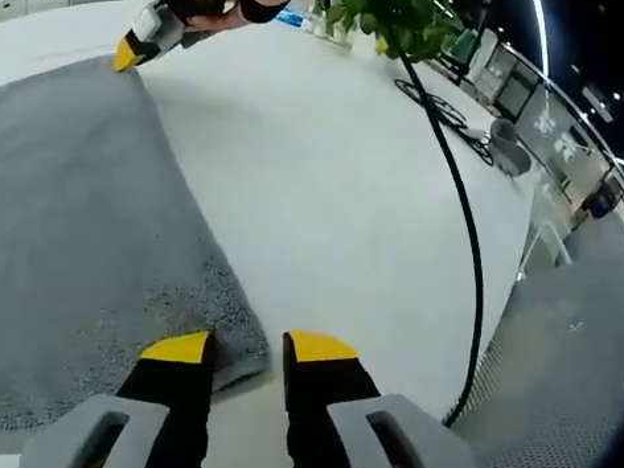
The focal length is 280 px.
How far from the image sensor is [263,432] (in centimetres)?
10.5

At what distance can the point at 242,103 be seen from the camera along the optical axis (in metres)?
0.266

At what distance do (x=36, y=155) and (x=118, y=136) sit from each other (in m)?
0.073

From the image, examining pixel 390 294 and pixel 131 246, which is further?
pixel 390 294

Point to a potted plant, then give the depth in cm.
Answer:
(389, 12), 50.2 cm

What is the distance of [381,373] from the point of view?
14.7cm

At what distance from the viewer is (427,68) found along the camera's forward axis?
1335mm

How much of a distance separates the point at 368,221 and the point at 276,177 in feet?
0.263

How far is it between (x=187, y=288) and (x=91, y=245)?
0.061 m

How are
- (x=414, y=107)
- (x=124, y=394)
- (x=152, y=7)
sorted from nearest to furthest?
(x=124, y=394)
(x=152, y=7)
(x=414, y=107)

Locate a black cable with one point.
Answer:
(475, 254)

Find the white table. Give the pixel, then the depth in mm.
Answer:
(335, 202), 221 mm

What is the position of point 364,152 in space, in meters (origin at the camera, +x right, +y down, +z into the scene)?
(0.059, -0.086, 0.292)

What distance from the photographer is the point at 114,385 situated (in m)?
0.088

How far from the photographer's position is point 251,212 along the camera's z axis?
0.594ft

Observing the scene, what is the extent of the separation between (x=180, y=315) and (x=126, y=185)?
95 millimetres

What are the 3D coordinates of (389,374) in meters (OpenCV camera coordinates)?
(0.049, 0.083, 0.148)

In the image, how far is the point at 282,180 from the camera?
21.2 cm

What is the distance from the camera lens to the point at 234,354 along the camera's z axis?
12.1 centimetres

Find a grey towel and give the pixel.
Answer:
(17,242)

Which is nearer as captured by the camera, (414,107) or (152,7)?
(152,7)
